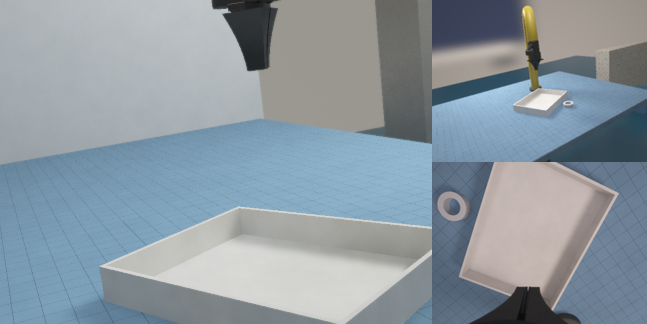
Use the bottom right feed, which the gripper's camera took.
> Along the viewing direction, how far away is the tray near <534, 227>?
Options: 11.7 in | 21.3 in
11.7 in
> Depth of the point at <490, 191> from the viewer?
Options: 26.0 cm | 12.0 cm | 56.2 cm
26.0 cm
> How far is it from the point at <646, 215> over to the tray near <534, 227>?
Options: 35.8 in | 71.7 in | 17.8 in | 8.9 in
8.9 in
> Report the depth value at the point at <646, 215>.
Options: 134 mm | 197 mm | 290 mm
290 mm
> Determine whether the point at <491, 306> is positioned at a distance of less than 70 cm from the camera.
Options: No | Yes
Yes
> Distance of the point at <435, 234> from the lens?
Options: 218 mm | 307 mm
307 mm
